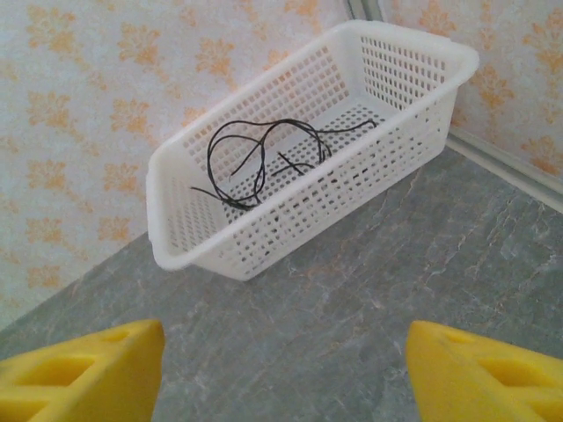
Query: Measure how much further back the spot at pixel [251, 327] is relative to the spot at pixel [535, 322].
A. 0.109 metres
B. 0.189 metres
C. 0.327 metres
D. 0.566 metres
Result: A.
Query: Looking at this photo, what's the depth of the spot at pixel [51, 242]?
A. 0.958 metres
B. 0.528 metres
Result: B.
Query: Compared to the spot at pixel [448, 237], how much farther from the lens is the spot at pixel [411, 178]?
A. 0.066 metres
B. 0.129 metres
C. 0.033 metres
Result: A.
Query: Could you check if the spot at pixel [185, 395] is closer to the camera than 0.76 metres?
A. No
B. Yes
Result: B.
